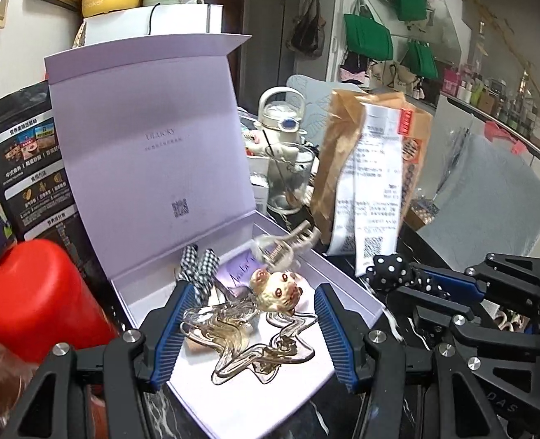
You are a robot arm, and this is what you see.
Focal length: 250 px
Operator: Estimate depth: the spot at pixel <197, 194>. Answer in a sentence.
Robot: The estimated depth of the spot at pixel <197, 194> from the camera is 293 mm.
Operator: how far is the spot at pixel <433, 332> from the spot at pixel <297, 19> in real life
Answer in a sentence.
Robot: In the real scene, the spot at pixel <297, 19> and the spot at pixel <433, 332> are separated by 2558 mm, point to point.
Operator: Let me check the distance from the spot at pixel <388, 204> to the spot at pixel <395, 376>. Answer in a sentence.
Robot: The estimated distance from the spot at pixel <395, 376> to the spot at pixel <388, 204> is 323 mm.
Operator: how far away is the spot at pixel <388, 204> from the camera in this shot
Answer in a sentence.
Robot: The estimated depth of the spot at pixel <388, 204> from the camera is 342 mm.
